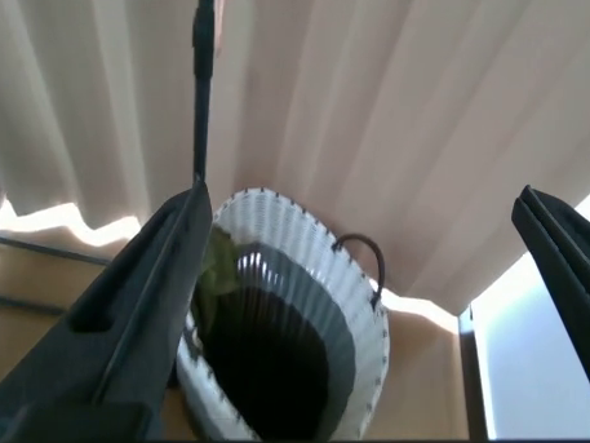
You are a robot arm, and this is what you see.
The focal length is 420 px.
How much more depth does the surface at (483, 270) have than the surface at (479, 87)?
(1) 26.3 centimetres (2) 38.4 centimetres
2

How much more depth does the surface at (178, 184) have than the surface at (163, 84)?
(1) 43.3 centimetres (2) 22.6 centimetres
2

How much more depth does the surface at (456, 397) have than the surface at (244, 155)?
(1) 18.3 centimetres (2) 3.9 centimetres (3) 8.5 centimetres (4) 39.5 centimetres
1

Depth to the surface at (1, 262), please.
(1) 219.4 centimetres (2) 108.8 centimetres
2

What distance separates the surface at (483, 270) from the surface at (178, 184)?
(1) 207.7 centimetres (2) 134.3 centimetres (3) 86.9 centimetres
3

